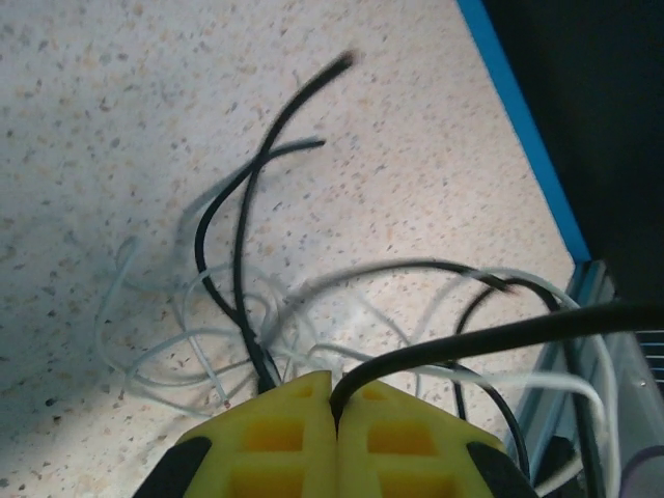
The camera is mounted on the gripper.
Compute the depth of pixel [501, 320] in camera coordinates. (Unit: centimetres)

28.0 centimetres

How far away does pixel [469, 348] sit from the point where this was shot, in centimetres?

5.7 centimetres

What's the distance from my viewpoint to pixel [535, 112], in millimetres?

391 millimetres

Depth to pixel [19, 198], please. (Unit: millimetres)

120 millimetres

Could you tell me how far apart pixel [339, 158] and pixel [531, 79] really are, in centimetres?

27.6 centimetres

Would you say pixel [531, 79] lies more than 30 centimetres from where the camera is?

yep

